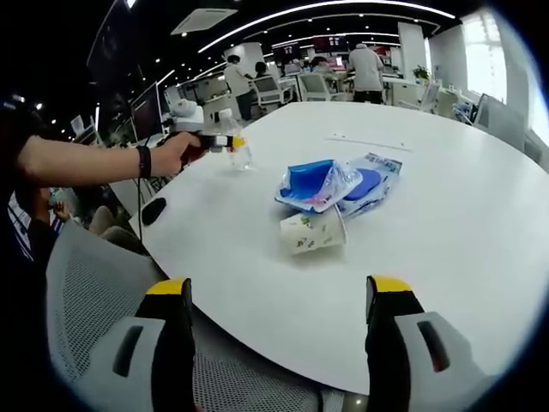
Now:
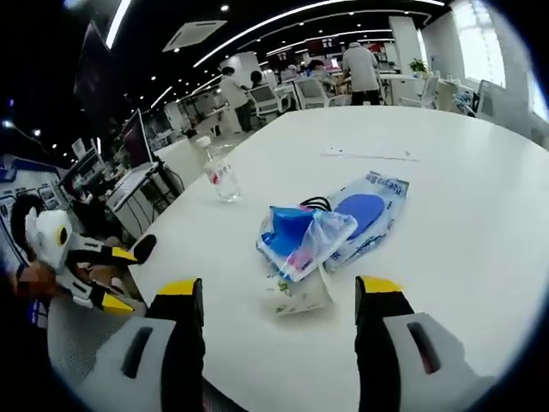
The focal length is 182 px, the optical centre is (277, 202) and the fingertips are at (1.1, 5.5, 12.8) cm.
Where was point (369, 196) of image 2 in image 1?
[368, 171]
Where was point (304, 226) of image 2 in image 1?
[323, 173]
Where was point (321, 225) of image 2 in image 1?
[337, 170]
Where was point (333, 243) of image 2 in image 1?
[346, 186]
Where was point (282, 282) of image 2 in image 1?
[305, 217]
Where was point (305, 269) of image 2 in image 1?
[326, 202]
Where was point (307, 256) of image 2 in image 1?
[327, 193]
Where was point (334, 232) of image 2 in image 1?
[347, 178]
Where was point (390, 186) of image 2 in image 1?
[386, 165]
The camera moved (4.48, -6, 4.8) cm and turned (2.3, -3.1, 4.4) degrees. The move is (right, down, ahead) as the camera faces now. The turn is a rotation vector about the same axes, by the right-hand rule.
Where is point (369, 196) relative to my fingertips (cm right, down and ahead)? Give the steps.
Same point in image 1: (368, 171)
Lens distortion: too large to triangulate
Depth ≈ 30.0 cm
Right of the camera ≈ 16.6 cm
Down from the camera ≈ -1.0 cm
Offset = (right, down, depth) - fingertips = (16.6, -1.0, 30.0) - (1.1, 5.5, 12.8) = (15.5, -6.5, 17.2) cm
Between the fingers? no
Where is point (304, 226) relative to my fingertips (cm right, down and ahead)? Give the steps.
Same point in image 1: (323, 173)
Lens distortion: small
Corrected for the turn = (323, 173) rotated by (-2.3, 3.1, -4.4) degrees = (331, 176)
Disparity in y = 176 - 226 = -50 px
Pixels from centre = 176 - 202 = -26 px
Depth = (focal length × move down - pixels from centre × move ahead) / disparity = (182 × (-6) - (-26) × 4.8) / (-50) = (-1092 - (-124.8)) / (-50) = -967.2 / (-50) = 19.3 cm
Right of the camera = (x - centre x) × depth / focal length = (304 - 277) × 19.3 / 182 = 2.9 cm
Down from the camera = (y - centre y) × depth / focal length = (226 - 202) × 19.3 / 182 = 2.5 cm
Offset = (right, down, depth) - fingertips = (2.9, 2.5, 19.3) - (1.1, 5.5, 12.8) = (1.8, -3.0, 6.5) cm
Between the fingers? no
